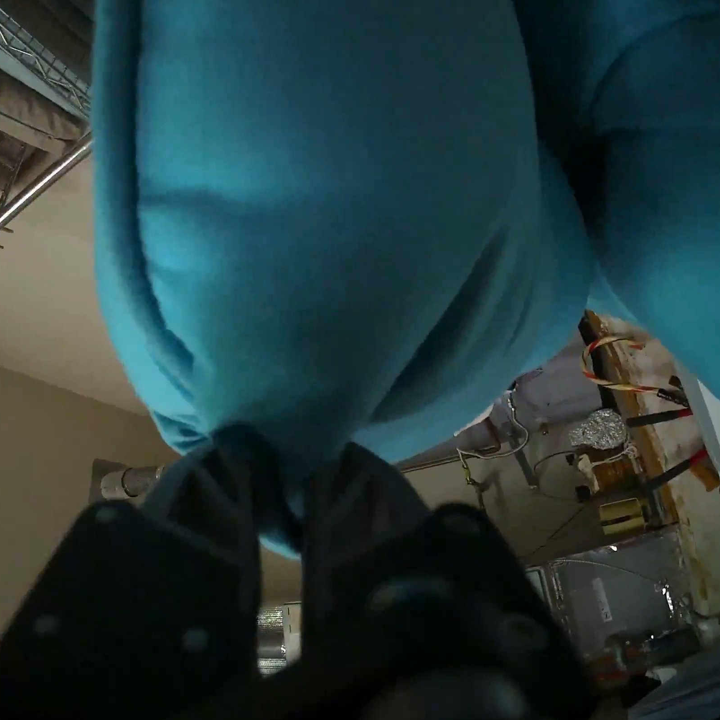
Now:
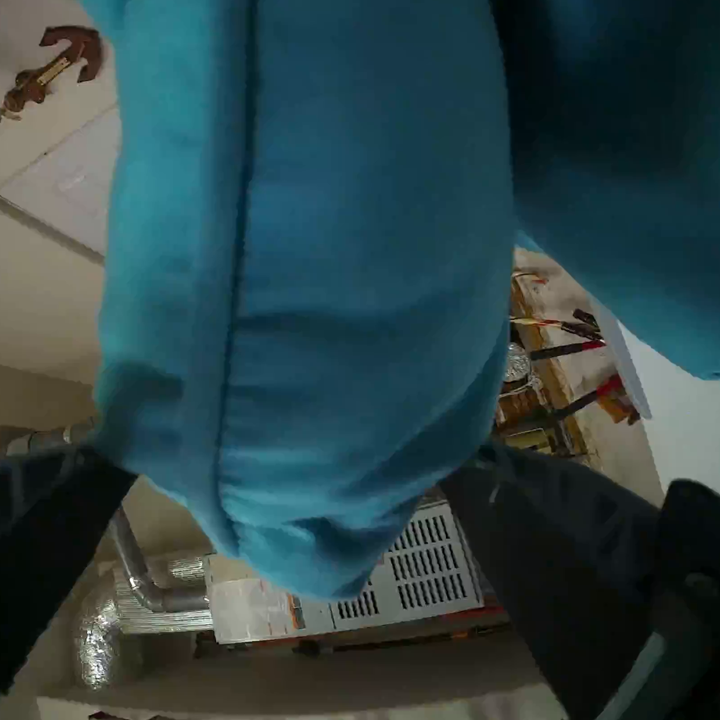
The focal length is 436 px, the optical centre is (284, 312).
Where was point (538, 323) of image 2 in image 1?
[635, 389]
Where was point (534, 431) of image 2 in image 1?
[628, 500]
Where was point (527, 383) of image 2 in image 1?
[623, 451]
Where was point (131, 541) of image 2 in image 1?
hidden
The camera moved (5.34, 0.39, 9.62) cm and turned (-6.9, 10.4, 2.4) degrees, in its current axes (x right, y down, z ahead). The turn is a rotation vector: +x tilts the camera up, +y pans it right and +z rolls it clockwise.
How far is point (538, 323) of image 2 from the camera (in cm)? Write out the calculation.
Match in image 1: (635, 389)
Lens distortion: too large to triangulate
Estimated depth ~ 133.0 cm
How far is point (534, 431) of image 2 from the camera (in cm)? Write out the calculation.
Match in image 1: (628, 500)
Lens distortion: too large to triangulate
Estimated depth ~ 152.4 cm
